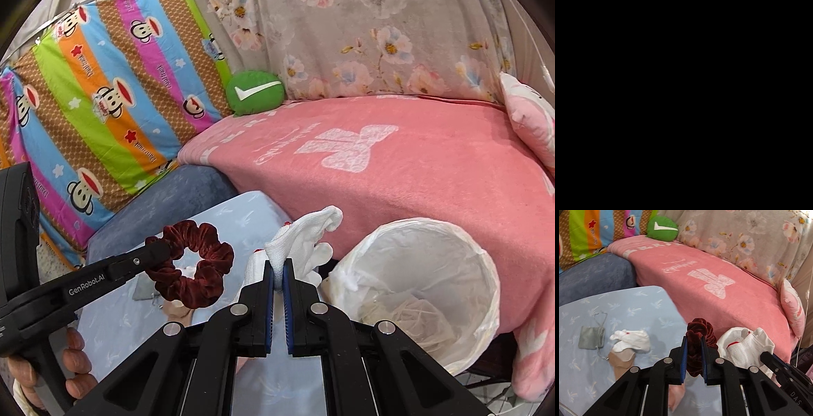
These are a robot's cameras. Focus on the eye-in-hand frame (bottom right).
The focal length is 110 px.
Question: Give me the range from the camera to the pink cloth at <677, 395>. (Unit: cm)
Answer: 19.4 centimeters

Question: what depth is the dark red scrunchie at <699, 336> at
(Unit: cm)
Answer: 11.4 centimeters

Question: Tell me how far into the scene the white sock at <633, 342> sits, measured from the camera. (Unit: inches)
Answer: 9.0 inches

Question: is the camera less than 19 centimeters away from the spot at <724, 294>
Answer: nope

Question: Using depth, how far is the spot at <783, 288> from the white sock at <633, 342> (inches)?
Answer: 36.5 inches

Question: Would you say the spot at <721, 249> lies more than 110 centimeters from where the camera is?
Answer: nope

